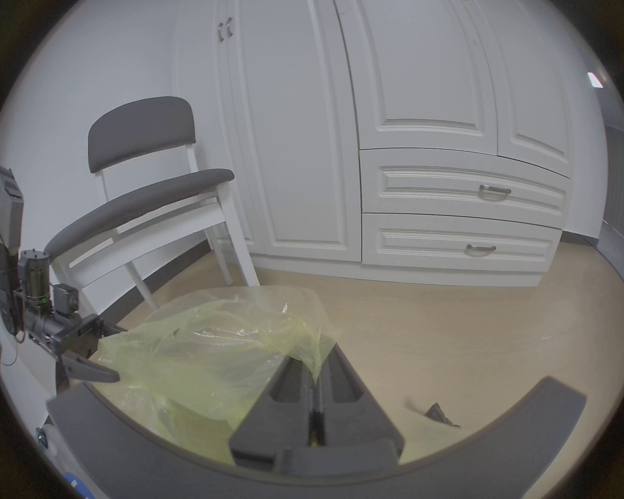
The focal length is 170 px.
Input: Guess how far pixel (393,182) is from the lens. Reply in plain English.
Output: Pixel (393,182) sits about 41.7 cm away.
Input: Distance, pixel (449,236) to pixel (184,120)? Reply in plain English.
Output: Around 93.2 cm, point to point.
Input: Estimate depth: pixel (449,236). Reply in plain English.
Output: Somewhere near 42.2 cm.
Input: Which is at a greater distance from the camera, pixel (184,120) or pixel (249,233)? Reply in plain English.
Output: Pixel (249,233) is farther.
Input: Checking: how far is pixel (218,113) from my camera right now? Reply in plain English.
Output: The camera is 47.4 cm from pixel (218,113).
